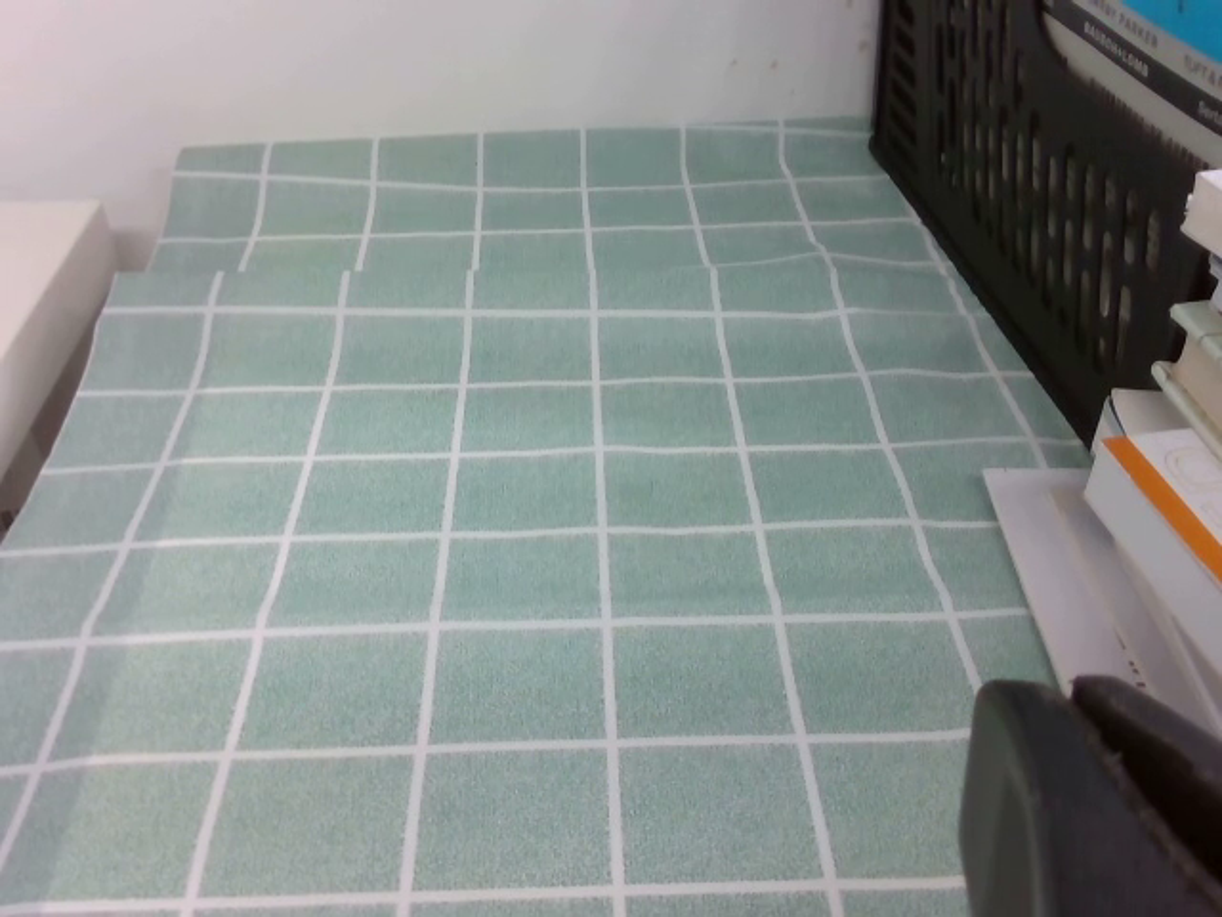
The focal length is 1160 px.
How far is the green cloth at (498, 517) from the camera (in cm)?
36.3
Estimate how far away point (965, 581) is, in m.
0.342
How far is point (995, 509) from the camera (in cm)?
36.4
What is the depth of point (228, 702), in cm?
31.2
